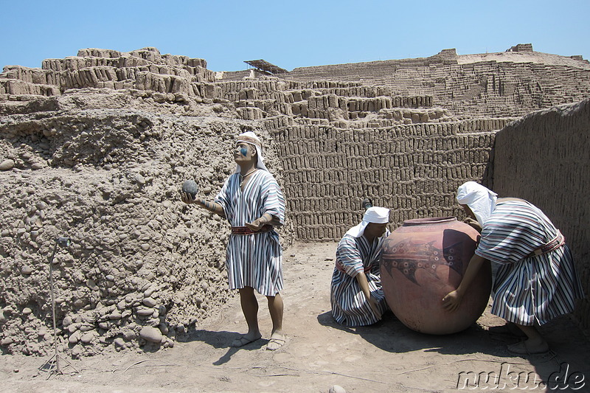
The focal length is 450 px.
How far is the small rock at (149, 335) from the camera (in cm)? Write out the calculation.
Edge pixels: (139, 331), (163, 338)
Physical size ≈ 18.1 cm
Size in the image = √((163 − 139)² + (338 − 331)²) = 25 px
Distance = focal length × physical size ÷ size in the image = 450 × 18.1 ÷ 25 = 325.8 cm
